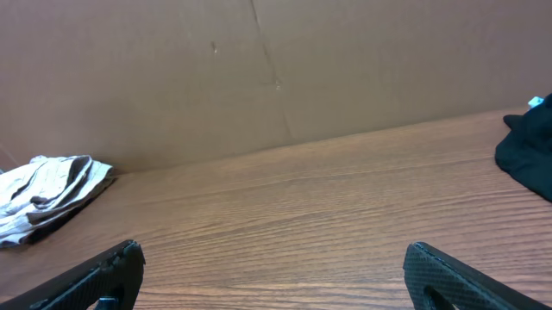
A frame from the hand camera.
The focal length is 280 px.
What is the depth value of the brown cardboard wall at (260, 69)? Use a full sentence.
Measured from the camera, the brown cardboard wall at (260, 69) is 59 centimeters away.
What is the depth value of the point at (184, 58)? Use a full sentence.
Measured from the camera, the point at (184, 58) is 60 centimeters away.
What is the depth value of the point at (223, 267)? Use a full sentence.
Measured from the camera, the point at (223, 267) is 36 centimeters away.
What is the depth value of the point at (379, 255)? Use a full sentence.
Measured from the camera, the point at (379, 255) is 31 centimeters away.
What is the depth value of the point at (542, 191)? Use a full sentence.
Measured from the camera, the point at (542, 191) is 32 centimeters away.
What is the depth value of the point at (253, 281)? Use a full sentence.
Measured from the camera, the point at (253, 281) is 33 centimeters away.
